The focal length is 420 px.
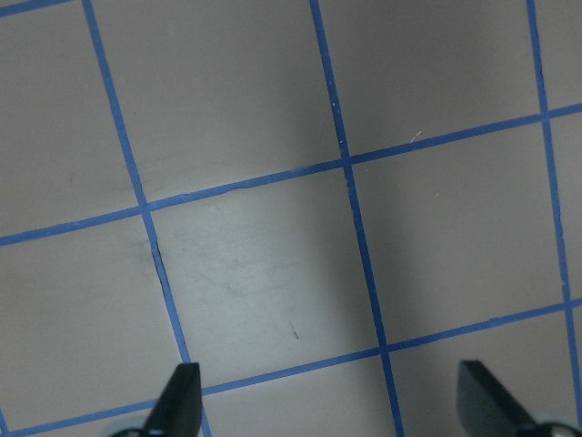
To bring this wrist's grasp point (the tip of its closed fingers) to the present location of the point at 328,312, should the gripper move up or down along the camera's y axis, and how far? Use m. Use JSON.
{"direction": "down", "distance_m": 0.058}

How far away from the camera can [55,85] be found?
463 millimetres

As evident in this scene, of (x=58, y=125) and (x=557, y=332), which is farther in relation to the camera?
(x=557, y=332)

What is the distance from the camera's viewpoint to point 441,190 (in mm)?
502

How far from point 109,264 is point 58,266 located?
59mm

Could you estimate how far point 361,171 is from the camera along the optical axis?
49.4cm

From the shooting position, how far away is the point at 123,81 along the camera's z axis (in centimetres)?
46.6

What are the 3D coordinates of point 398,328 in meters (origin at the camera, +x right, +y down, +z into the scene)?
(0.130, 0.138, 0.525)

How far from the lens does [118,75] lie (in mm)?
465

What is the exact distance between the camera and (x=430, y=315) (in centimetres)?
52.5

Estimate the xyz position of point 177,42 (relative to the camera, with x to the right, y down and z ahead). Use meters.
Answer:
(-0.129, -0.193, 0.463)

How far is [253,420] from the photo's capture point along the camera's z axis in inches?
20.97

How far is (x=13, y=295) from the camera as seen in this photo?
1.620 ft

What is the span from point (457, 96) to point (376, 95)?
0.095m

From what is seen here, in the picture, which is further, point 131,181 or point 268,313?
point 268,313

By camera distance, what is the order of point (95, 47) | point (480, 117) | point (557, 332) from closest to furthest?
point (95, 47) < point (480, 117) < point (557, 332)

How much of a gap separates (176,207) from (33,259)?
0.179m

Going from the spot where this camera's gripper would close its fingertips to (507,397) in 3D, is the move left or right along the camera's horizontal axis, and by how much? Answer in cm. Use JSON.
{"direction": "right", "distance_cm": 4.8}

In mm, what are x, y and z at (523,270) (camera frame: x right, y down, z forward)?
(284, 66, 522)

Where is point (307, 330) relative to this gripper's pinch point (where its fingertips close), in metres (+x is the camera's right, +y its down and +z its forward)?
(0.004, 0.081, 0.359)

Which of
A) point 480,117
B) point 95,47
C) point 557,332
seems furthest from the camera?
point 557,332

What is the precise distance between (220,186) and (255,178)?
0.042 metres

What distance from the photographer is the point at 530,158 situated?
502 millimetres

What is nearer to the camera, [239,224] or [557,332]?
[239,224]

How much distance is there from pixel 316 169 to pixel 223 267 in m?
0.160

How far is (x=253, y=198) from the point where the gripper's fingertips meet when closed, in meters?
0.347

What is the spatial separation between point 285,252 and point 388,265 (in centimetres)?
12.6
